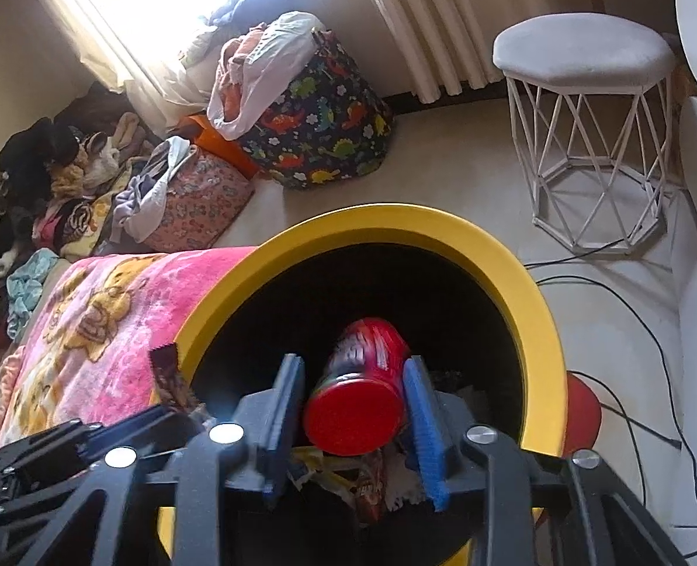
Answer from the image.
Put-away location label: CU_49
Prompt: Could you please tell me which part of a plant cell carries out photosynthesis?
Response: The chloroplast

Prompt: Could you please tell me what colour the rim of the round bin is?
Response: Yellow

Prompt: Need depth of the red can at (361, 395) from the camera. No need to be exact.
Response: approx. 4 inches

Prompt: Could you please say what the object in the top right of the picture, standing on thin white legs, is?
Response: A stool with a padded seat

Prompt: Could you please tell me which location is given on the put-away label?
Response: The put-away location is CU_49.

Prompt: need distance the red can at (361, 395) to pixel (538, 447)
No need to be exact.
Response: approx. 3 inches

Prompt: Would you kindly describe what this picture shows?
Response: A gripper holds a red container over a round bin with some litter inside, in a room with piles of clothes, stuffed bags, a pink patterned blanket and a stool.

